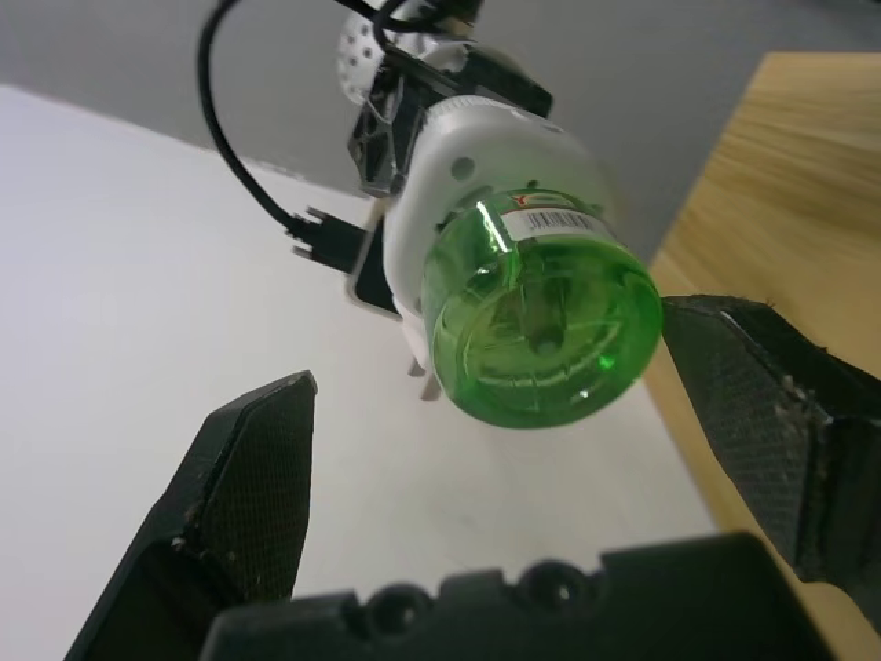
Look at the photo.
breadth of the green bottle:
0.044 metres
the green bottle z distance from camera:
0.100 metres
